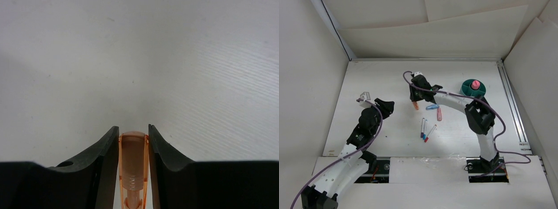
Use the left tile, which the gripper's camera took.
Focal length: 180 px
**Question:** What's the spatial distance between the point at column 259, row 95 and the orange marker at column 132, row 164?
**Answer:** 14.9 cm

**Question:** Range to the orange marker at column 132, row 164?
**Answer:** 13.9 cm

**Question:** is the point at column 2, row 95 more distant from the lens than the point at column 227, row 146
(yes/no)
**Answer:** yes

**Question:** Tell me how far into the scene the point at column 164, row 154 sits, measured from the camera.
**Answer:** 8.5 cm

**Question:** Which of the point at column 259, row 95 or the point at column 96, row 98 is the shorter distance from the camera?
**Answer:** the point at column 259, row 95

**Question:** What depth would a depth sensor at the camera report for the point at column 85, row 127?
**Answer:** 23.5 cm

